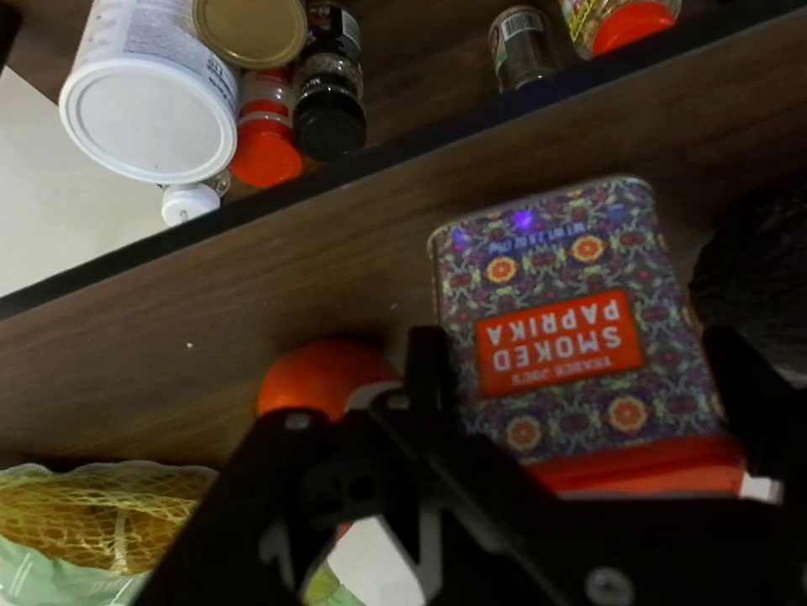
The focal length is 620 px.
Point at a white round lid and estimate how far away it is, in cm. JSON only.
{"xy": [190, 200], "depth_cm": 45.7}
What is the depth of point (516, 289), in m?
0.153
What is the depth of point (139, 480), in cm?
33.7
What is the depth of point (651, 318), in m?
0.142
